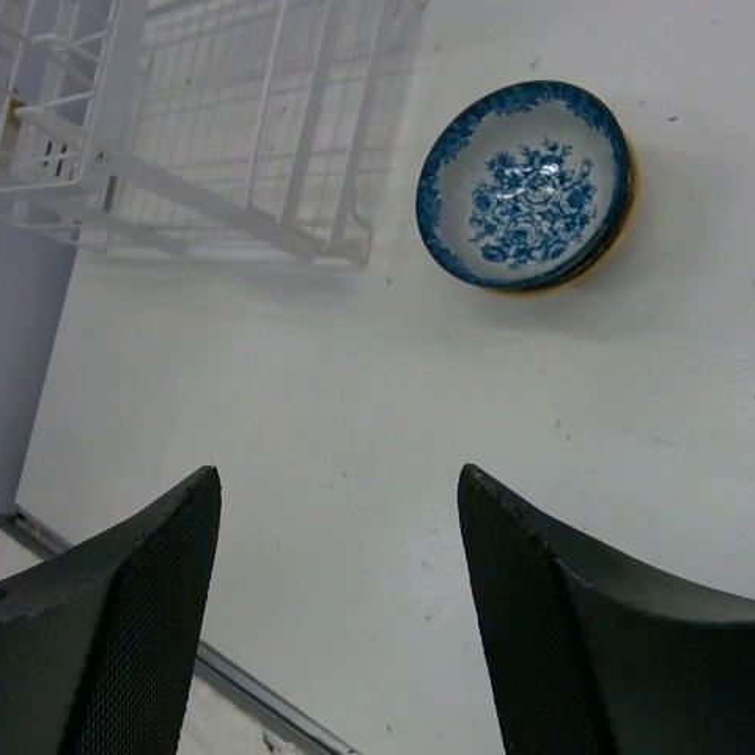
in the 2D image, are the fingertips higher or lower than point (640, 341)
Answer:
Lower
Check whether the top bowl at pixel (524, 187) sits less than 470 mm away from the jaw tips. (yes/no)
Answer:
Yes
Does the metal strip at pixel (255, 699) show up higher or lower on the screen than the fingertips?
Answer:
Lower
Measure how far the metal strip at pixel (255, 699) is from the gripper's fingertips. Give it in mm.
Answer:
Approximately 436 mm
